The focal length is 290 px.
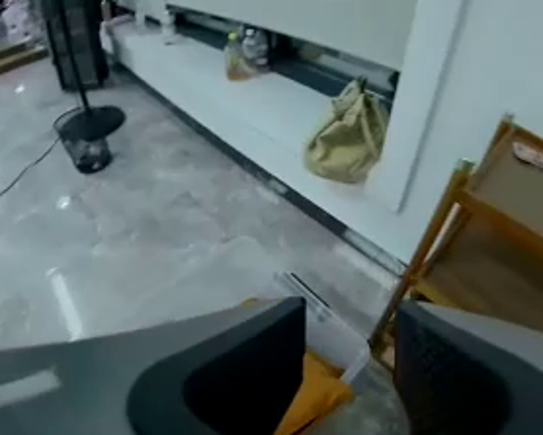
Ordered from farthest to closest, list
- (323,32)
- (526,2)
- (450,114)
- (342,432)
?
(323,32) > (342,432) > (450,114) > (526,2)

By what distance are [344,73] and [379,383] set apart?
1231 mm

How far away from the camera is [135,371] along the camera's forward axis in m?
0.065

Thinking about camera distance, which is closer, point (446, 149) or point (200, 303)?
point (446, 149)

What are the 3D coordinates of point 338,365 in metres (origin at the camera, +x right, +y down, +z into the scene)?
(0.140, 0.347, 0.652)

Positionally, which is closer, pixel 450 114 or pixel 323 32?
pixel 450 114

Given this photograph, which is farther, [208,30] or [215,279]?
[208,30]

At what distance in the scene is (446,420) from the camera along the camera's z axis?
77mm

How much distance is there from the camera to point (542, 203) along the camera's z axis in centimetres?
30.6

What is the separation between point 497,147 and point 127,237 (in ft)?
4.182

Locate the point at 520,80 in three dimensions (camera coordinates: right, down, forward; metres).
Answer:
(0.457, -0.249, 0.384)

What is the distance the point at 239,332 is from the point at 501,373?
0.069 metres

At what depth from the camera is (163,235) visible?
1.210 meters

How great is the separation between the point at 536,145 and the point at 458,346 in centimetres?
57.6

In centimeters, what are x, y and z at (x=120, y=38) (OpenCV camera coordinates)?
(-132.8, -139.7, 215.5)

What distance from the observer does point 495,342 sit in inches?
2.62

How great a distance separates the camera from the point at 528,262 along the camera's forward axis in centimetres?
48.3

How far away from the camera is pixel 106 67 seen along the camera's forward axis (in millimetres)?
2358

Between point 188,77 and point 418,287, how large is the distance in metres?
1.478

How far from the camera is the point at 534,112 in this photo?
39.2cm

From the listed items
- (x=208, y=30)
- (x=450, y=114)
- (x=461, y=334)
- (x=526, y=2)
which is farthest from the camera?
(x=208, y=30)

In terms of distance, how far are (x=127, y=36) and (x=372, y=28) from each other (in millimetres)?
2161

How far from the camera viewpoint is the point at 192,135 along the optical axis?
1.693 meters
